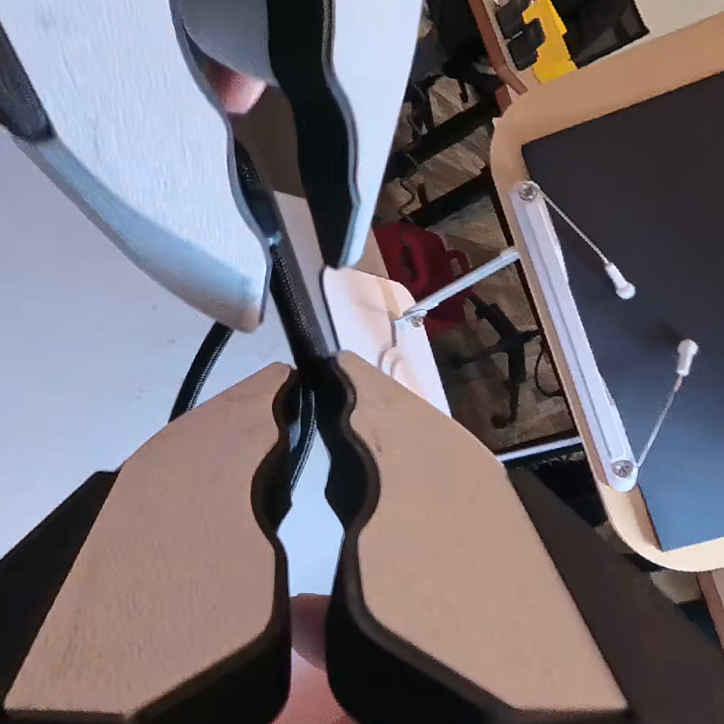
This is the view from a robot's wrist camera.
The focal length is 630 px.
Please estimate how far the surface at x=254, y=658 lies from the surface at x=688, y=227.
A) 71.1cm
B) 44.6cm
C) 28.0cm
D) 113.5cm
B
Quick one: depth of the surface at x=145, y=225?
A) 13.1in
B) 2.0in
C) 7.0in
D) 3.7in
D
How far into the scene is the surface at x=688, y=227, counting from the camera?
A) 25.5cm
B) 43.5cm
B
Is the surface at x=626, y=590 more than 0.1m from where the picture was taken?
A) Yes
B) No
B
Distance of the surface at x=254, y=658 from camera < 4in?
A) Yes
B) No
A
